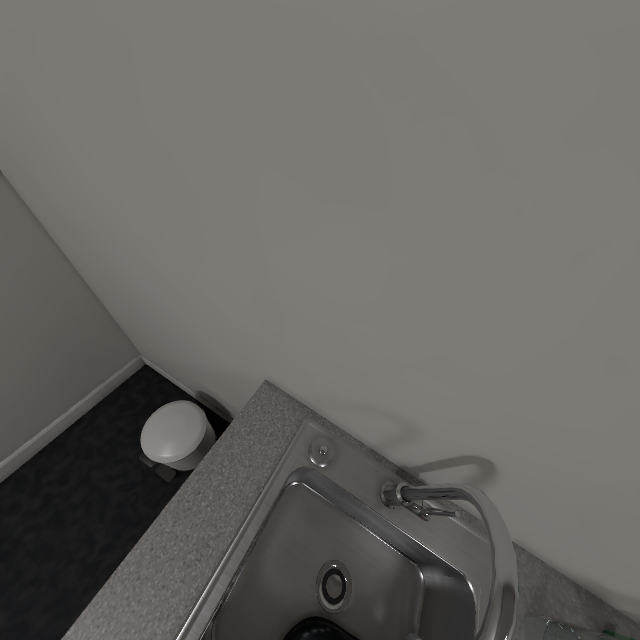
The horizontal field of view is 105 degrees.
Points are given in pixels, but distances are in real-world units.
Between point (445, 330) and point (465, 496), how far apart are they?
0.264m

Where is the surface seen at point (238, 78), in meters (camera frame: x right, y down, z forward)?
(-0.075, -0.221, 0.224)

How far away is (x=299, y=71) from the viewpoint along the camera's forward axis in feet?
0.650

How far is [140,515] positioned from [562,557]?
152.9 centimetres

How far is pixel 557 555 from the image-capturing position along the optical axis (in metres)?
0.526

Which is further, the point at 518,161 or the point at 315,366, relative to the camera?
the point at 315,366

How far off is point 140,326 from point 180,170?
0.922m

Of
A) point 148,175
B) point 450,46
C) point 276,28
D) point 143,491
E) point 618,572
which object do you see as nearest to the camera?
point 450,46

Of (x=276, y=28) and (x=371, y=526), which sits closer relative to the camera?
(x=276, y=28)

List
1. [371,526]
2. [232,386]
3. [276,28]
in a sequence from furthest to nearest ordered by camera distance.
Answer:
[232,386] > [371,526] > [276,28]

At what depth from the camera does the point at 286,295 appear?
39.9cm

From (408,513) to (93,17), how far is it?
0.943m

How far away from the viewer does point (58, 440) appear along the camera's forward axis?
4.012ft

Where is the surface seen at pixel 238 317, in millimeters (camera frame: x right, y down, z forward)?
(-178, -5, 534)

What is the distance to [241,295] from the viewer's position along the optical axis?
468mm

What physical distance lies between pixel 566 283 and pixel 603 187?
74 mm

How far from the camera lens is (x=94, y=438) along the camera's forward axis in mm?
1258

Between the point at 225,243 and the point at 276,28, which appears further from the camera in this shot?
the point at 225,243

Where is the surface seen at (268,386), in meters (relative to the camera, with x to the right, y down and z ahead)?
(-0.144, 0.186, 0.684)

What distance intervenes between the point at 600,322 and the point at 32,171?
103.0 centimetres

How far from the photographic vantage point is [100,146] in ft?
1.261

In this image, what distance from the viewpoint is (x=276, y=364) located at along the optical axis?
0.597m

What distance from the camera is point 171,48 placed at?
236mm
